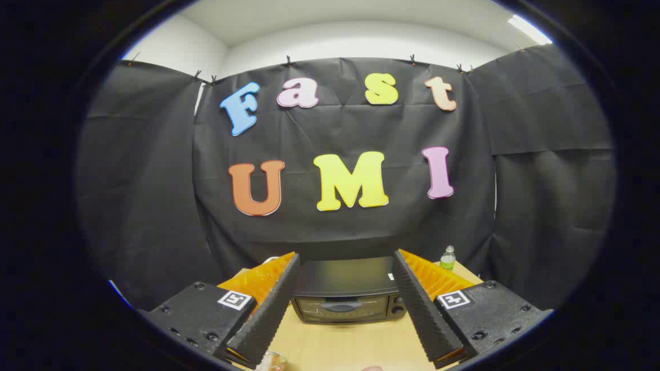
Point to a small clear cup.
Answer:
(271,364)

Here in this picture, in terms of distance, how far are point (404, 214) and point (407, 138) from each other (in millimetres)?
470

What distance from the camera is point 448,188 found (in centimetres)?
84.4

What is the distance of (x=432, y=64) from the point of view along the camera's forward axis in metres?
0.907

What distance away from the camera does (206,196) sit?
844mm

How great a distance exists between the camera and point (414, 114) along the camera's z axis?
905mm

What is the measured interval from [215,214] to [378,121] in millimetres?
1065

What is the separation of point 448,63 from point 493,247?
65.68 inches

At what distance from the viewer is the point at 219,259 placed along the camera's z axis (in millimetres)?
831

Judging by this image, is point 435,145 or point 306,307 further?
point 435,145

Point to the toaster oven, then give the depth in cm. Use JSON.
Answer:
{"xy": [347, 290], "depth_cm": 42.6}

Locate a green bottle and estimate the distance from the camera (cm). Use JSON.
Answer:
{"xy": [447, 258], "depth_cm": 53.6}

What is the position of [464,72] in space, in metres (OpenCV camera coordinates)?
(1.059, -1.074, 0.872)

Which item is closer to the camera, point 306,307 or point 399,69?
point 306,307

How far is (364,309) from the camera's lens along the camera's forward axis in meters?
0.383

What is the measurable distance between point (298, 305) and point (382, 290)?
242 millimetres

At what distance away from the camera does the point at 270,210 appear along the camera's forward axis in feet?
2.865

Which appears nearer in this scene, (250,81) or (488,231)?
(488,231)

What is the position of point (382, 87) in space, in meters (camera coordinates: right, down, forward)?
(0.301, -0.680, 0.916)

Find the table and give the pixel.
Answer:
(348, 344)

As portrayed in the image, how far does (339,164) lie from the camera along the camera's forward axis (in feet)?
2.975
